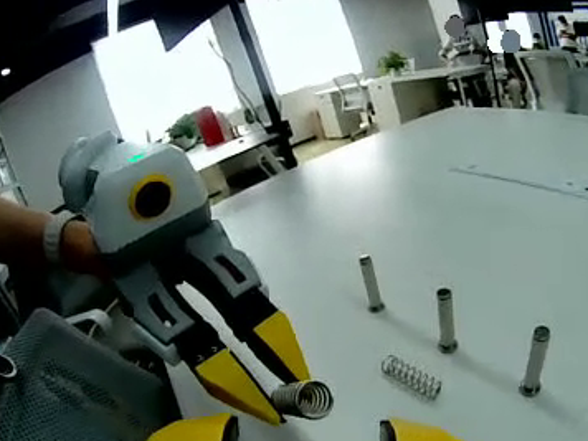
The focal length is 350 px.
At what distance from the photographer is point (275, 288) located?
1.398 ft

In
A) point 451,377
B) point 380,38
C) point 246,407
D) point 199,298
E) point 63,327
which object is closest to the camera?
point 246,407

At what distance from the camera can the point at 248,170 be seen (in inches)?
122.86

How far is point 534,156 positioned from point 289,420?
0.649 meters

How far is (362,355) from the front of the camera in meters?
0.282

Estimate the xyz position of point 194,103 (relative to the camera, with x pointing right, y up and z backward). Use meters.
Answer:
(-1.253, 1.498, -4.144)

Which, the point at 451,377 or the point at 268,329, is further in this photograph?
the point at 451,377

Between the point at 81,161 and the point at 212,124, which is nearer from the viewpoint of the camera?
the point at 81,161

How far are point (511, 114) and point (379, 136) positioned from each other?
43.6 centimetres

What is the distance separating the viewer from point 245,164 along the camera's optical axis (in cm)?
314.5

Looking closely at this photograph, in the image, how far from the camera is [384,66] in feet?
12.824

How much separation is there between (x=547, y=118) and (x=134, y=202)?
1.064m

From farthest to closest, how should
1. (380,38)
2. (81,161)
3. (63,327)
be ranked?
(380,38)
(63,327)
(81,161)

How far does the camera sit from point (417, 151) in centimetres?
78.1

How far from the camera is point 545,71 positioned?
1.306 metres

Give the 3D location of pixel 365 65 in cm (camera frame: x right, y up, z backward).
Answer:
(103.1, 228.2, -469.9)

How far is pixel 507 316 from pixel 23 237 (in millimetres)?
442

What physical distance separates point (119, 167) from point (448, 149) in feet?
2.409

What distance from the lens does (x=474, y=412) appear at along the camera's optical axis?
19.4 centimetres

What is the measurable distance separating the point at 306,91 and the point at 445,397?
188.78 inches

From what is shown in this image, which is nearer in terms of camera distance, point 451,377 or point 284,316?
point 284,316

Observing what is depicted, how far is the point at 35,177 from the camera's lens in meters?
3.569

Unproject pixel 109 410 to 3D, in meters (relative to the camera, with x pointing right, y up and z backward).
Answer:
(-0.159, -0.159, -0.238)
